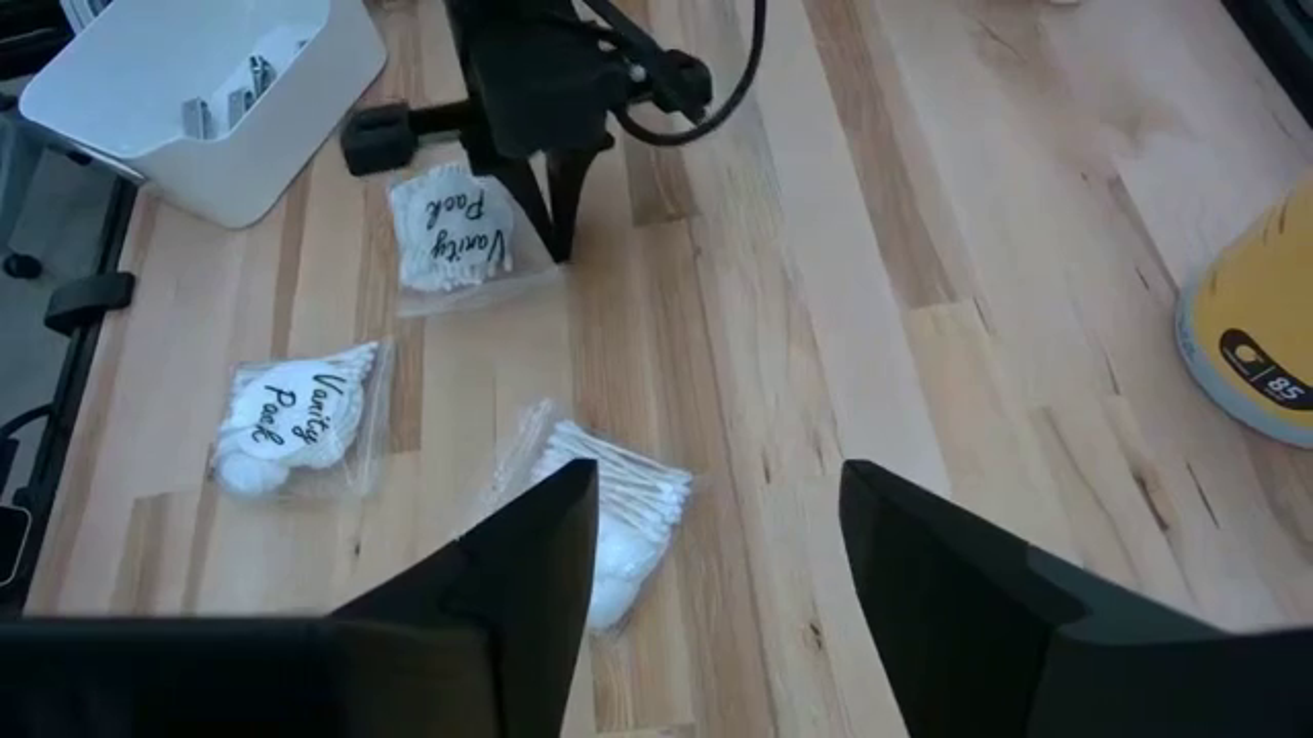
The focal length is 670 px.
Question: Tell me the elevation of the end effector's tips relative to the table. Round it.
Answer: To bring its tips level with the table, the hand must descend 21 cm.

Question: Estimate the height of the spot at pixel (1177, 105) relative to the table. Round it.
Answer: Measured up from the table, the spot at pixel (1177, 105) is at 0 cm.

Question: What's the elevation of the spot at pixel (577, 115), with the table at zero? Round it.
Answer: The spot at pixel (577, 115) is 13 cm above the table.

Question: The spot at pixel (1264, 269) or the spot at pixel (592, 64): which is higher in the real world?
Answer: The one that's higher is the spot at pixel (592, 64).

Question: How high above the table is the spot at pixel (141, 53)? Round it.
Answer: The spot at pixel (141, 53) is 6 cm above the table.

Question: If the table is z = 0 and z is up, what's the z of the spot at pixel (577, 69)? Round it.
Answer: Relative to the table, the height of the spot at pixel (577, 69) is 14 cm.

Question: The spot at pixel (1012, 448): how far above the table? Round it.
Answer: Relative to the table, the height of the spot at pixel (1012, 448) is 0 cm.

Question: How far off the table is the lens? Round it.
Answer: The lens's height over the table is 32 cm.

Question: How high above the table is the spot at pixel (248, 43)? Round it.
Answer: The spot at pixel (248, 43) is 2 cm above the table.

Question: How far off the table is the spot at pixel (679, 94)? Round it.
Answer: Measured up from the table, the spot at pixel (679, 94) is at 8 cm.

